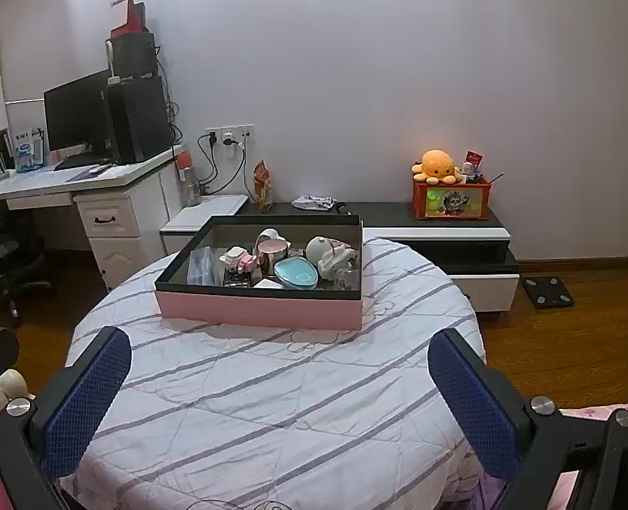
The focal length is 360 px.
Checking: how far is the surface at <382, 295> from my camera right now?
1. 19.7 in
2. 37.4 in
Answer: 1. 19.7 in
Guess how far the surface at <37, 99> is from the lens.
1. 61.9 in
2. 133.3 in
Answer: 1. 61.9 in
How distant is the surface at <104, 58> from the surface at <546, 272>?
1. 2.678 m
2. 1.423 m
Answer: 1. 2.678 m
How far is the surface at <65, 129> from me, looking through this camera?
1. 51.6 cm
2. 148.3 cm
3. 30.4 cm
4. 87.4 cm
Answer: 2. 148.3 cm
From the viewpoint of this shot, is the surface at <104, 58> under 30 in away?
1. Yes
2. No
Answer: 2. No
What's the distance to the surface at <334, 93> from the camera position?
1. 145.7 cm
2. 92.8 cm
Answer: 1. 145.7 cm
